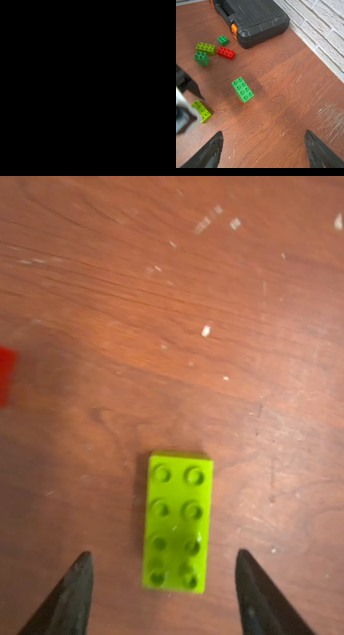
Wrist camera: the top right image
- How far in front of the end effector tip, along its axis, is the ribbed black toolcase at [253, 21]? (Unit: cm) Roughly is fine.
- About 39 centimetres along the axis.
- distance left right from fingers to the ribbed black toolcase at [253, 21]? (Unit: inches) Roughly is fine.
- Around 2 inches to the left.
